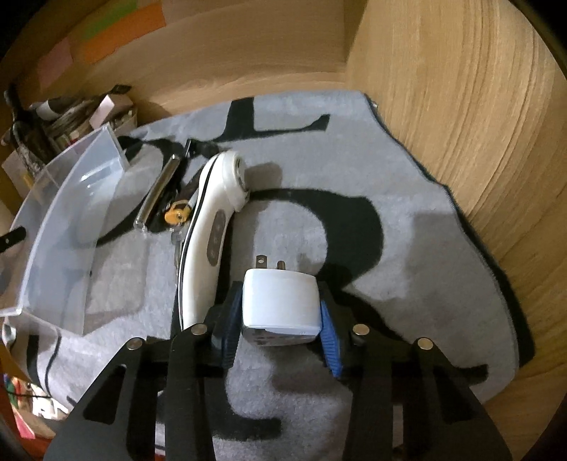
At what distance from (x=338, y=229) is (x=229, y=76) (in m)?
0.36

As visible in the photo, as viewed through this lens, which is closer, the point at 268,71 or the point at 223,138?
the point at 223,138

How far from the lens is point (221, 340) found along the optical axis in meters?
0.07

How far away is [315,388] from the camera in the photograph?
9.7 centimetres

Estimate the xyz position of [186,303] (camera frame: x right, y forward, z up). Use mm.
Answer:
(-53, 114, -39)

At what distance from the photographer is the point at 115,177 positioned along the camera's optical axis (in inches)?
9.70

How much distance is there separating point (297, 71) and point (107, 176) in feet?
1.22

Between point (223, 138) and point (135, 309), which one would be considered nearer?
point (135, 309)

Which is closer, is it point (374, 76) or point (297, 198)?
point (297, 198)

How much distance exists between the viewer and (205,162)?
233mm

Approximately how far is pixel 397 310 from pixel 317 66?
0.41 meters

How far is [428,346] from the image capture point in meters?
0.06

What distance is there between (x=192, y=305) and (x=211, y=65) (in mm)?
406

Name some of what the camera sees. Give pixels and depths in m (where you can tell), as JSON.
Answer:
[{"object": "white plug adapter", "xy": [279, 301], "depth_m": 0.093}, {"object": "silver bar", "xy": [155, 195], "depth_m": 0.194}, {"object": "bin", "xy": [46, 227]}]

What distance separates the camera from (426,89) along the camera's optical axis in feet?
0.45

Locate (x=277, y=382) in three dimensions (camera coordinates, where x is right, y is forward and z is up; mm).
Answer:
(0, 101, -81)

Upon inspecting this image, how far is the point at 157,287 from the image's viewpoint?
5.65 inches

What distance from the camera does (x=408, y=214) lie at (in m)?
0.16
